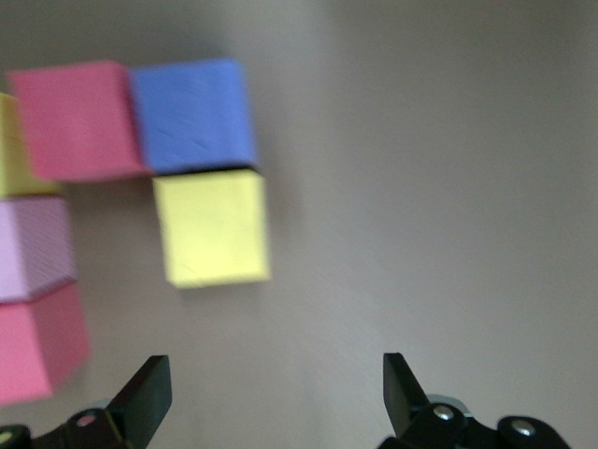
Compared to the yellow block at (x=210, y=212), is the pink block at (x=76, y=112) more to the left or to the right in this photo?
left
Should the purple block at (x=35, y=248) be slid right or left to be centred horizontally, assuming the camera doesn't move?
right
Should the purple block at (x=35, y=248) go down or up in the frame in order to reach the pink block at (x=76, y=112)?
up
